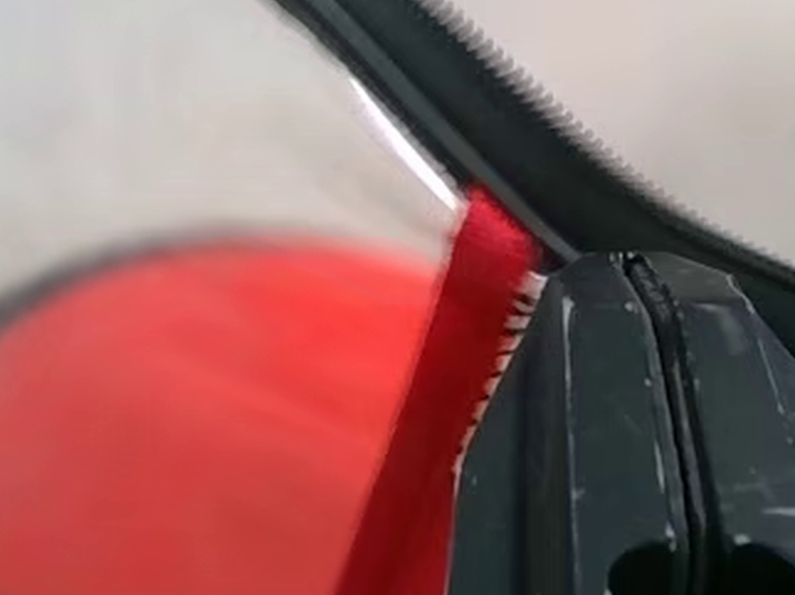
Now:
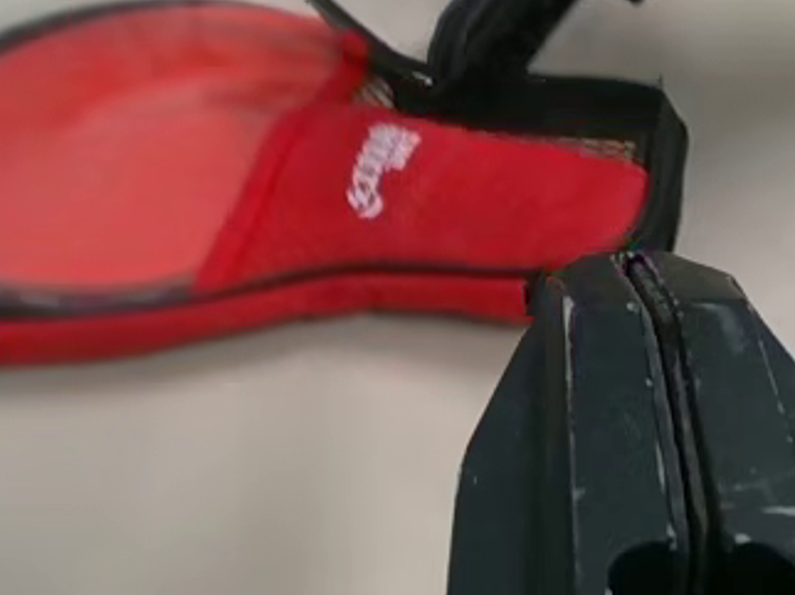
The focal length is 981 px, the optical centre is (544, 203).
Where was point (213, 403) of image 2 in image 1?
out of view
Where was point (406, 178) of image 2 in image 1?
hidden
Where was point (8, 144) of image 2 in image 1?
[76, 435]
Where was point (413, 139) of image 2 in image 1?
hidden
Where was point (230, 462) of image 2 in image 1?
out of view
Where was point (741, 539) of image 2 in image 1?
on the gripper
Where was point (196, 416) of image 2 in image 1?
out of view
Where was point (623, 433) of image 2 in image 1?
on the gripper
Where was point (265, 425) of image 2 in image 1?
out of view
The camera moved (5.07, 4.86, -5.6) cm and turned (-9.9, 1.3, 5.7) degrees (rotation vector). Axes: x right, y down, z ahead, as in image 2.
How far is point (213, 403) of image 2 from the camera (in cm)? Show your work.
In image 1: out of view, so can't triangulate
Depth ≈ 24.5 cm
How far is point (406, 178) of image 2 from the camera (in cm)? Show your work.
In image 1: hidden, so can't triangulate
Depth ≈ 27.6 cm
